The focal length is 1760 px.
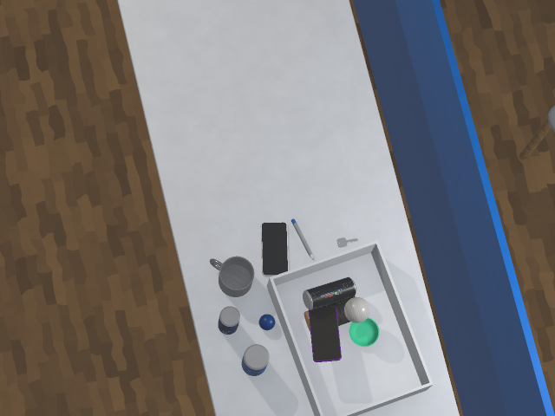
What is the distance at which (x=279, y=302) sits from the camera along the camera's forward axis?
4.500 meters

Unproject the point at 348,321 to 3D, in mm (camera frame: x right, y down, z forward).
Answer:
(184, 295, 4572)

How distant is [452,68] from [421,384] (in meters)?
0.832

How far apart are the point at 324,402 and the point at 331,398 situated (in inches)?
0.85

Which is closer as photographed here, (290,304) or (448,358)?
(290,304)

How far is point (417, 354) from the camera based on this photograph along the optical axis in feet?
14.802

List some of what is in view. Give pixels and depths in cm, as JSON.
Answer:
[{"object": "ball", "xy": [356, 309], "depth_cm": 449.3}]

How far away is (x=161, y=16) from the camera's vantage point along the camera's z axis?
15.694ft

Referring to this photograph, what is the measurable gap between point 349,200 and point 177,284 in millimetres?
954

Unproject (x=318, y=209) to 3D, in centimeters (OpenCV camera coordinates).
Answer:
(11.0, 0.3, 468.7)

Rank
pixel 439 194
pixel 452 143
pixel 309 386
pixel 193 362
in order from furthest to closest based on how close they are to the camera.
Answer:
pixel 193 362 → pixel 439 194 → pixel 452 143 → pixel 309 386

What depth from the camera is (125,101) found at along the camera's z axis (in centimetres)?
559.1

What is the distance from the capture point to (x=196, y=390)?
539.3 centimetres

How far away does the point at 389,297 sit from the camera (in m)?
4.618

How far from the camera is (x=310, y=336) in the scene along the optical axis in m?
4.518

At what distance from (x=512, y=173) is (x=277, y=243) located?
1248mm

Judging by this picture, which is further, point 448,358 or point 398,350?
point 448,358

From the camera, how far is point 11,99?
219.22 inches
